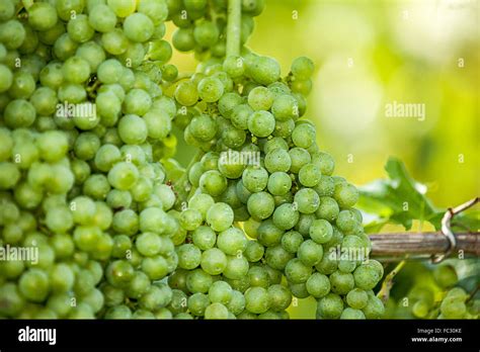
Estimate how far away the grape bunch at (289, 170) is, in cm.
90.8
